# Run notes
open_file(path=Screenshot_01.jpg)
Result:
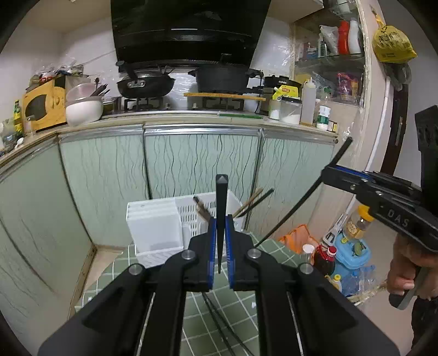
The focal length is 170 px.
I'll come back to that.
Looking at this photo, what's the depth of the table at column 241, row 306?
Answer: 301 millimetres
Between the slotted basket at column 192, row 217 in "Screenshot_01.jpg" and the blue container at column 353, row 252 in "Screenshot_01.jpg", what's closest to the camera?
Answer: The slotted basket
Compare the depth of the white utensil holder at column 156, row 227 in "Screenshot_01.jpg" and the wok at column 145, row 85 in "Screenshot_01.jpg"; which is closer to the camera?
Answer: The white utensil holder
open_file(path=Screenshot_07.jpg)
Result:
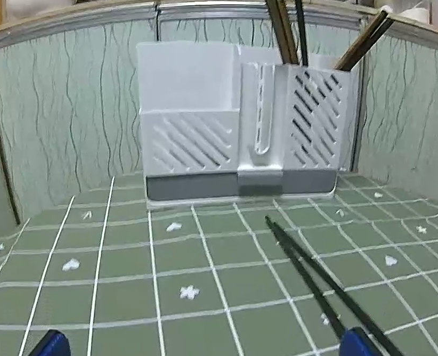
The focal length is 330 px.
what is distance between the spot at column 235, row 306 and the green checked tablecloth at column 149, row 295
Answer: 65 millimetres
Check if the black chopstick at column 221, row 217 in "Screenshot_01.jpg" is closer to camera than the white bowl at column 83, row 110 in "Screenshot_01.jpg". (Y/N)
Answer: Y
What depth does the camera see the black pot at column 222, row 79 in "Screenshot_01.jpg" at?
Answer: 709 millimetres
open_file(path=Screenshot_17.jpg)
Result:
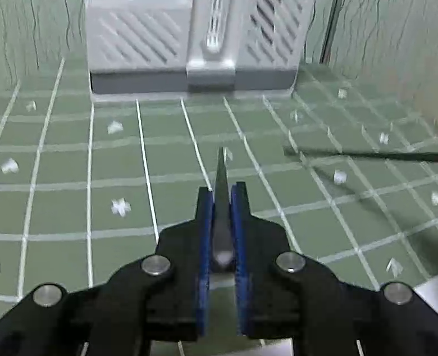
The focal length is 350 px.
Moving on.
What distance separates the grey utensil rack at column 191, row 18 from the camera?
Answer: 313 millimetres
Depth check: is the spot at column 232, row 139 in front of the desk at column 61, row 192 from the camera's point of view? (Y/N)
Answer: N
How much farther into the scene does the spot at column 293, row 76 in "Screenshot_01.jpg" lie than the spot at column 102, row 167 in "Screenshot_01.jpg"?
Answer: 425 millimetres
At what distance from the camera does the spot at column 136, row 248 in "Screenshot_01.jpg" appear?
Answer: 305 millimetres
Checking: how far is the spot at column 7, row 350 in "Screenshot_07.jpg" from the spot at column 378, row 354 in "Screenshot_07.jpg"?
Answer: 218 millimetres
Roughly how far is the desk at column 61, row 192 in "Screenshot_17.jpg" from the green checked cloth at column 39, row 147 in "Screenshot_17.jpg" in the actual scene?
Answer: 65 millimetres
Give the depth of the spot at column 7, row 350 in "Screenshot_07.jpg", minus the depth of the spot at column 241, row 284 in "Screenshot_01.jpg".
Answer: 99 millimetres
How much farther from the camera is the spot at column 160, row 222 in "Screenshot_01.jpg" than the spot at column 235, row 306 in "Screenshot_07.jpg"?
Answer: 82 millimetres
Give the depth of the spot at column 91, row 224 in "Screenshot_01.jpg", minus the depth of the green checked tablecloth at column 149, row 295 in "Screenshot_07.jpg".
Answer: 471 millimetres
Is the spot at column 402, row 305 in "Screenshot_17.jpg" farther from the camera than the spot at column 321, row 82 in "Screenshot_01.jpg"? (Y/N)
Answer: N
